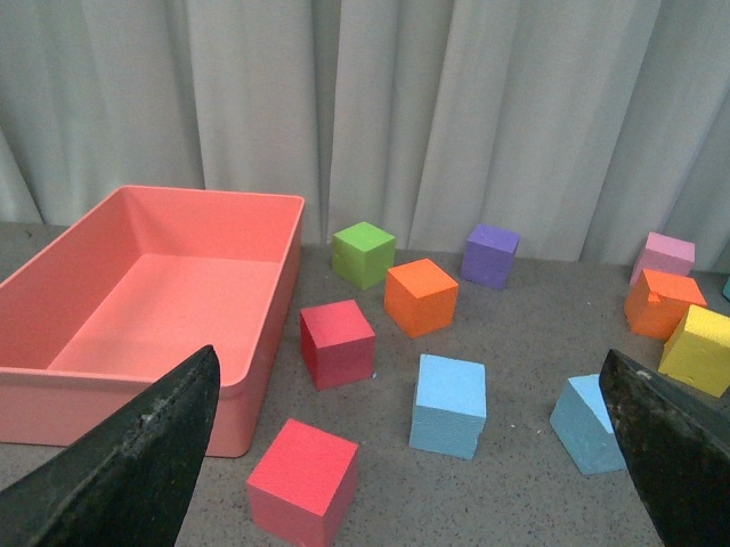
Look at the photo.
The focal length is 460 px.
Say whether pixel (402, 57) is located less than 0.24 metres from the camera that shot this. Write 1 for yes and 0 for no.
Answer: 0
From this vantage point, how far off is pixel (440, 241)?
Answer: It's roughly 69.6 centimetres from the lens.
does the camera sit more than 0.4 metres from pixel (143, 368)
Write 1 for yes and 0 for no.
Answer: 1
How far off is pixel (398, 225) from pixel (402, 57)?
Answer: Estimated: 23.5 centimetres.
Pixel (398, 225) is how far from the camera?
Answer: It's roughly 70.1 centimetres from the lens.
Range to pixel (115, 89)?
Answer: It's 58.3 centimetres away.
